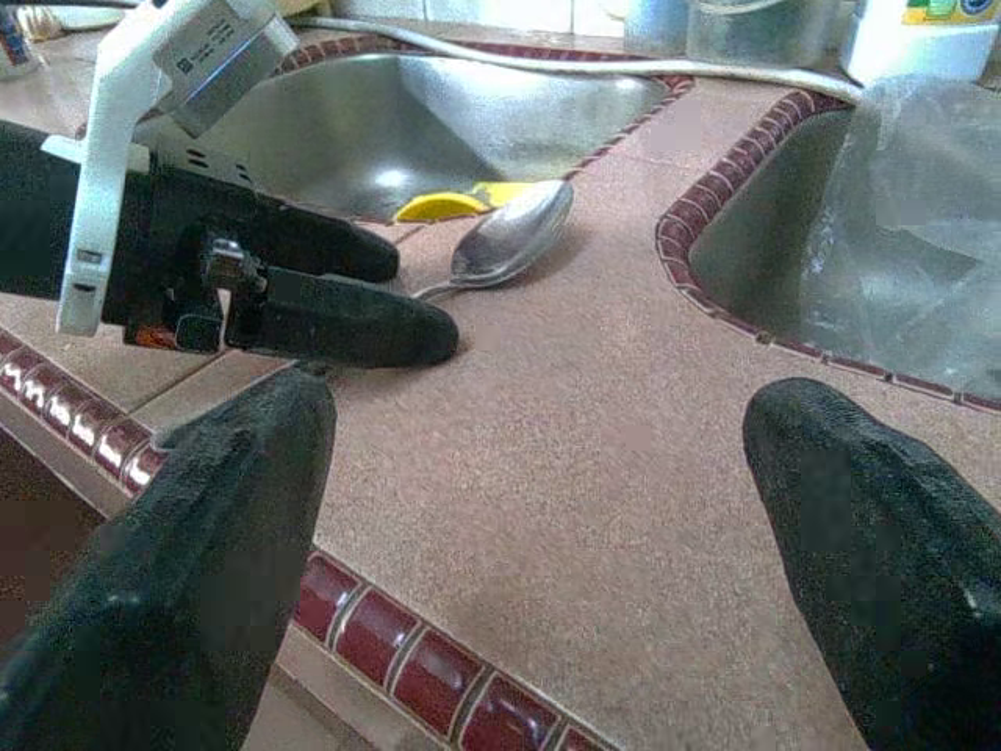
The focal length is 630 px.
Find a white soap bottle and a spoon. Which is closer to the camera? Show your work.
White soap bottle: pixel (898, 38), depth: about 40.2 cm
Spoon: pixel (523, 230), depth: about 26.0 cm
Comparison: 26.0 < 40.2
Answer: spoon
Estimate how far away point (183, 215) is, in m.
0.18
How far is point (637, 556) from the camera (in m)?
0.16
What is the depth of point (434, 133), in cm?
67.3
